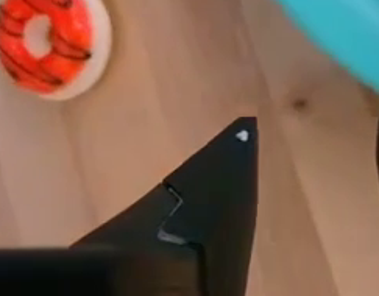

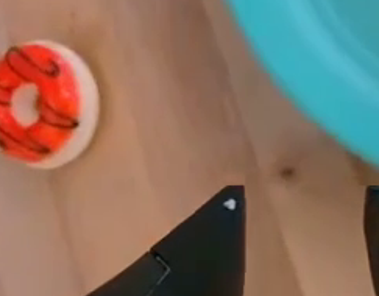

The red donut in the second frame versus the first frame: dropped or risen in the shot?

Dropped

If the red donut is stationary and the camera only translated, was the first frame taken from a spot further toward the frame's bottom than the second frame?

Yes

